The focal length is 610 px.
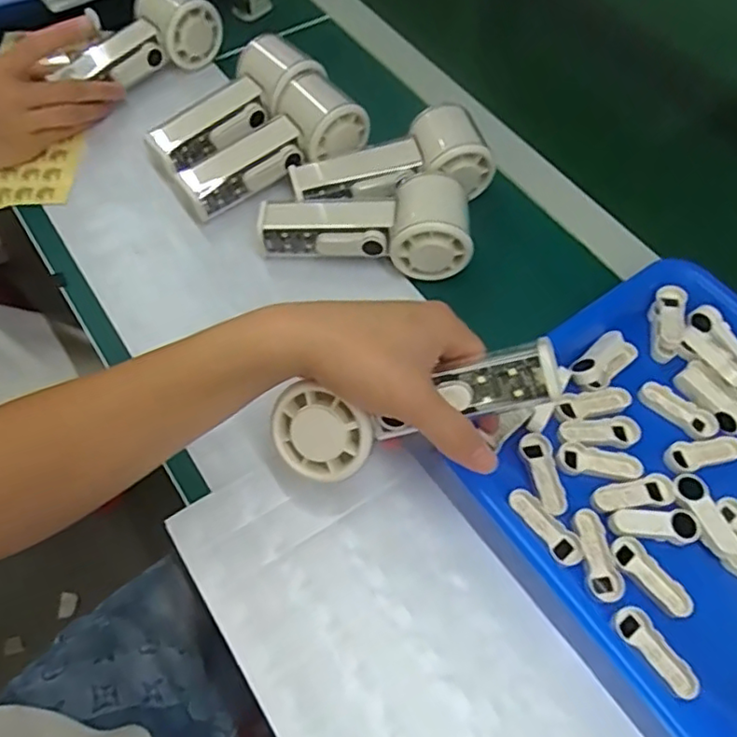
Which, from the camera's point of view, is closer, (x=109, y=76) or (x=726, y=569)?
(x=726, y=569)

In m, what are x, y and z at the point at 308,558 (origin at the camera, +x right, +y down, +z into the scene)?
(-0.035, 0.110, 0.355)

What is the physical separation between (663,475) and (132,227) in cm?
41.4

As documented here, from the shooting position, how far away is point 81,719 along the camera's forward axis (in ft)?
1.53

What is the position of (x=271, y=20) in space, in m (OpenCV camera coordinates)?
(-0.096, -0.345, 0.606)

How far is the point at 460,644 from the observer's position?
0.33 meters

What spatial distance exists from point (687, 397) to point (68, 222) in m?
0.47

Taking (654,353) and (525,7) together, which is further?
(525,7)

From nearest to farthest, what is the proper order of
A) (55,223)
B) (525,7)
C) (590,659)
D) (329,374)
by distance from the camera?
(329,374) < (590,659) < (55,223) < (525,7)

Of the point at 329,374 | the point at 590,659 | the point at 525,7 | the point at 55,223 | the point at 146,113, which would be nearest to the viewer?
the point at 329,374

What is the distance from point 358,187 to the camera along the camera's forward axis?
0.46 m

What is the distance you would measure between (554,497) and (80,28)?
46.8cm

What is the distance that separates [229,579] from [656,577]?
0.786ft

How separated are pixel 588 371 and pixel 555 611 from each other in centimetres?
14.9

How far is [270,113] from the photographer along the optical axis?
492 mm

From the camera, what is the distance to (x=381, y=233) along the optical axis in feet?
1.42

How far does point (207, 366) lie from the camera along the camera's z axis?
0.29m

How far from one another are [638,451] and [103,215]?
1.400 feet

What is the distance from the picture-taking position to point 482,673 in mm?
327

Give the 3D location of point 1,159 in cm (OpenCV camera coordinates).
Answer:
(-28.9, -16.5, 48.1)

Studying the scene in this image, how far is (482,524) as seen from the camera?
0.36 metres

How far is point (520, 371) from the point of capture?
30.7 cm

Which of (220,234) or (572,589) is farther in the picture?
(220,234)
